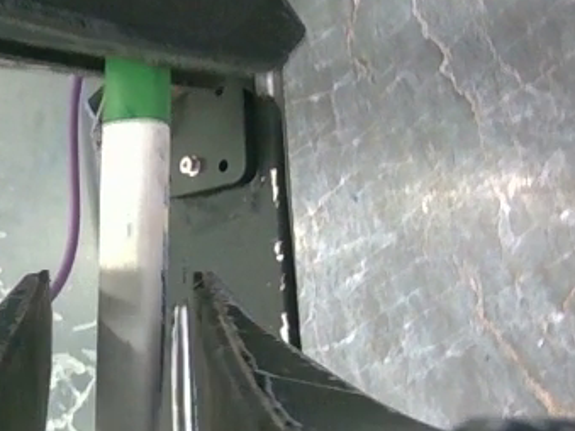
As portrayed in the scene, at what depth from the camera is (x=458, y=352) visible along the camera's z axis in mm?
300

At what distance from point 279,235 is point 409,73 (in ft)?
0.31

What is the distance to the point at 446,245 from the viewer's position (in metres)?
0.31

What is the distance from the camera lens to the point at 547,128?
0.950ft

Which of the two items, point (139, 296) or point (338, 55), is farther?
point (338, 55)

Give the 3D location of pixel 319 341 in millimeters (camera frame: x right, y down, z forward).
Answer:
(12, 56, 337)

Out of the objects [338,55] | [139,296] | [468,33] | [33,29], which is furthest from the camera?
[338,55]

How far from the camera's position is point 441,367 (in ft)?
1.00

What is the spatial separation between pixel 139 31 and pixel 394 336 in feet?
0.74

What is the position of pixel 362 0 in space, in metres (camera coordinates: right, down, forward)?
(0.032, -0.097, 0.342)

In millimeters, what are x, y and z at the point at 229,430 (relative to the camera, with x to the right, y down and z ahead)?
(-7, 27, 92)

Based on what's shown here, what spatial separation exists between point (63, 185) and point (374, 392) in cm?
24.7

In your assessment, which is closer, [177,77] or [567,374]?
[177,77]

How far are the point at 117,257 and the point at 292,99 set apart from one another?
0.794 ft

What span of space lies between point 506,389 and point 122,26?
0.22 m

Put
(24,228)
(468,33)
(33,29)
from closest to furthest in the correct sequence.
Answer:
(33,29)
(468,33)
(24,228)

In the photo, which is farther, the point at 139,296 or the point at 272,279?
the point at 272,279

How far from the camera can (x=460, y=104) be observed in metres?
0.31

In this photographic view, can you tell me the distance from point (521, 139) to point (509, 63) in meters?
0.03

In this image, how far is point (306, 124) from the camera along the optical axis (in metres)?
0.35

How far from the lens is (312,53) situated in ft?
1.17

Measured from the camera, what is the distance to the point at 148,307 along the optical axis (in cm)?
12.9

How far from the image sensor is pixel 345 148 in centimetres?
34.0
